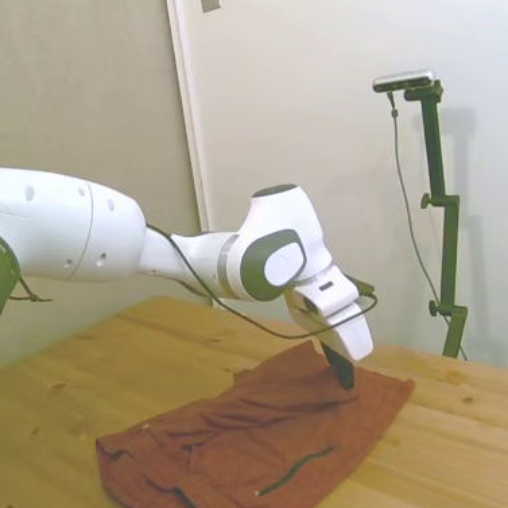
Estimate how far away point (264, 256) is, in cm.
66.6
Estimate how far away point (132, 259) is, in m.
0.554
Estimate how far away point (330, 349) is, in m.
0.817
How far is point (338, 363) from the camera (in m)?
0.814
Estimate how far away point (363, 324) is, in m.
0.721
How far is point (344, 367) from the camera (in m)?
0.821
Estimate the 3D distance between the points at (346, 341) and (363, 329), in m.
0.028
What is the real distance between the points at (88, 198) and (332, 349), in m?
0.461
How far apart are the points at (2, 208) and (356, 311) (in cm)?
46.5
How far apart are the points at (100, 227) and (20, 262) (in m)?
0.079
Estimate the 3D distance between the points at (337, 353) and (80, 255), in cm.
44.9
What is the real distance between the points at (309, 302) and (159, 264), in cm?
21.1
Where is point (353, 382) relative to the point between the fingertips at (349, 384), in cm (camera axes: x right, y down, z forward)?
0.4, -0.7, -1.0
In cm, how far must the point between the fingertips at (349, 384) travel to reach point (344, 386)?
1.5
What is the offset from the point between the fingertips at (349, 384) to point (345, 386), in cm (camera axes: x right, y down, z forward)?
-0.9, -0.2, -1.4
